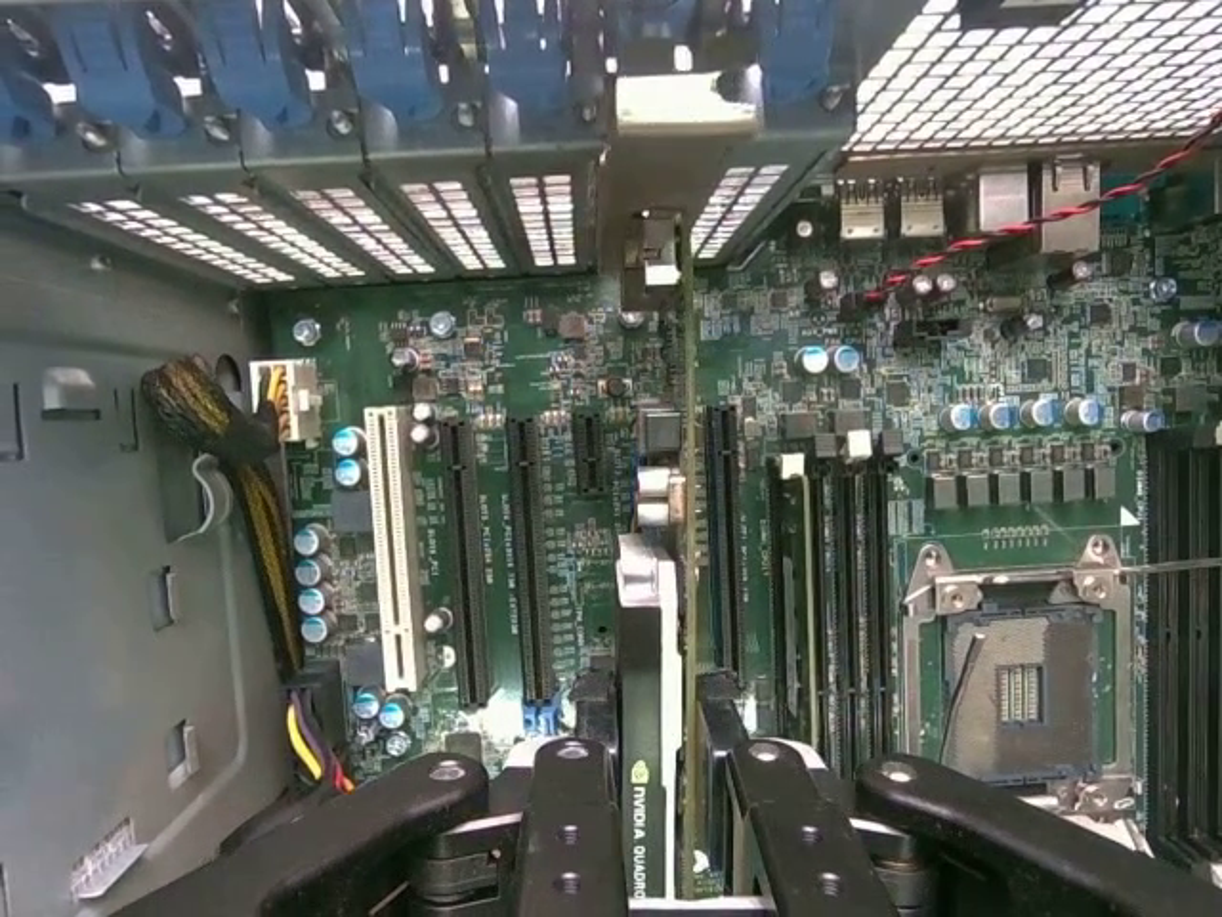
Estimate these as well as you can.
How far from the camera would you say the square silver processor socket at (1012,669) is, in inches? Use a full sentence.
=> Looking through the camera, the square silver processor socket at (1012,669) is about 9.6 in away.
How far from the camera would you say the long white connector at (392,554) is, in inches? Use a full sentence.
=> Looking through the camera, the long white connector at (392,554) is about 8.9 in away.
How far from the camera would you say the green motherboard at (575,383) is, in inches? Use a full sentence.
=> Looking through the camera, the green motherboard at (575,383) is about 9.3 in away.
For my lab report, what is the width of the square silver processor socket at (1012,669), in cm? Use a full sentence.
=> Width-wise, the square silver processor socket at (1012,669) comes in at 7.7 cm.
